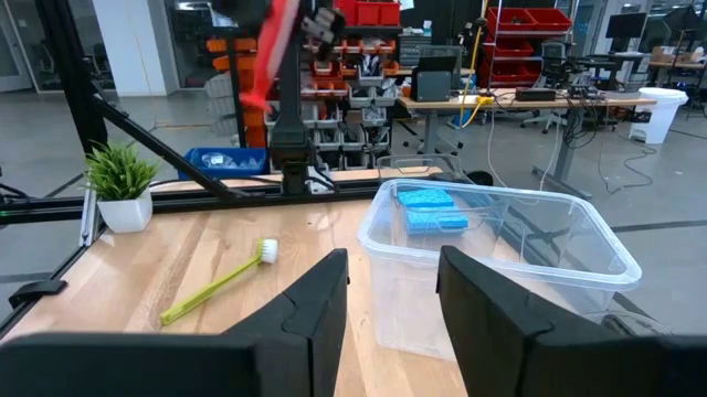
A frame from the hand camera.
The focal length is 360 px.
Question: What is the lateral distance, with direction, from the gripper tips to the blue sponge located at (425, 197)? Reply in plain English.
Answer: The lateral move that lines the hand up with the blue sponge located at (425, 197) is 9cm right.

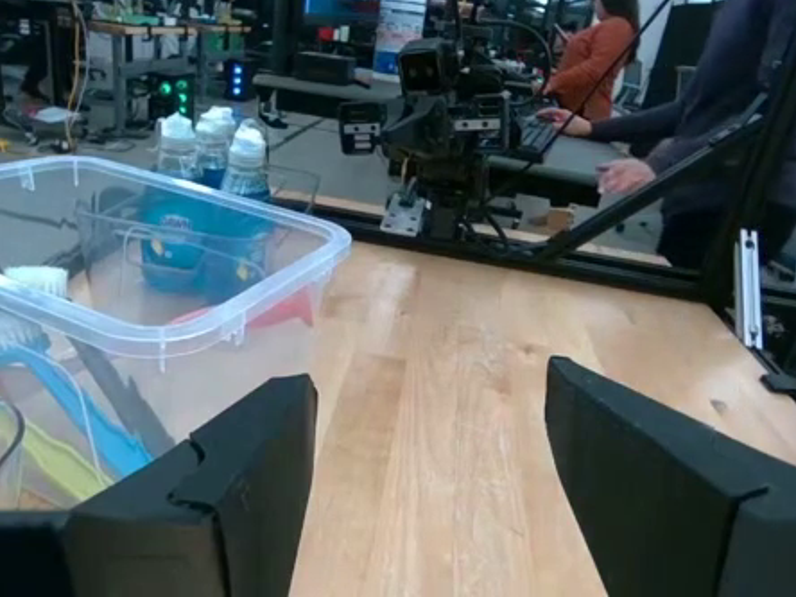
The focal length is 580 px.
Question: What is the lateral distance, with direction, from the gripper tips to the bin located at (117, 339)? Reply in plain English.
Answer: The lateral move that lines the hand up with the bin located at (117, 339) is 11cm left.

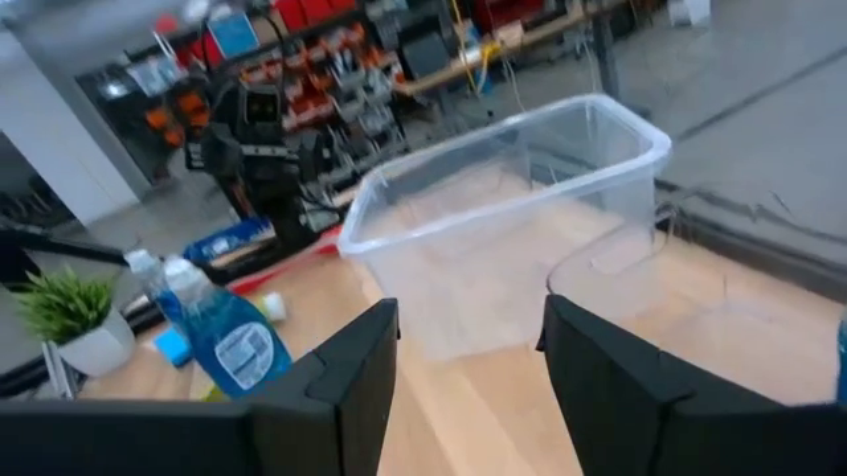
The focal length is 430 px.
Question: What is the lateral distance, with direction, from the gripper tips to the bottle located at (240, 351)? Reply in plain English.
Answer: The lateral move that lines the hand up with the bottle located at (240, 351) is 19cm left.

